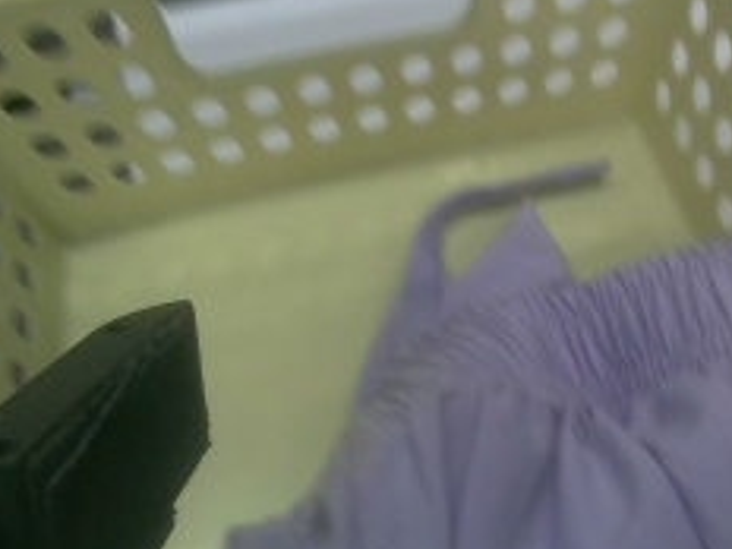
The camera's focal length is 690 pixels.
Okay, how far behind the surface at x=26, y=11 does the surface at x=288, y=197 sit? Approx. 2.3 inches
Okay, how far behind the surface at x=449, y=310 does the surface at x=61, y=165 sit? Approx. 1.1 inches
Okay, how far behind the surface at x=74, y=430 does the surface at x=692, y=112 sit? Approx. 4.8 inches
Range to the surface at x=307, y=134? Approx. 8.3 inches
What's the distance between the surface at x=26, y=11 and the surface at x=307, y=134? Approx. 3.0 inches
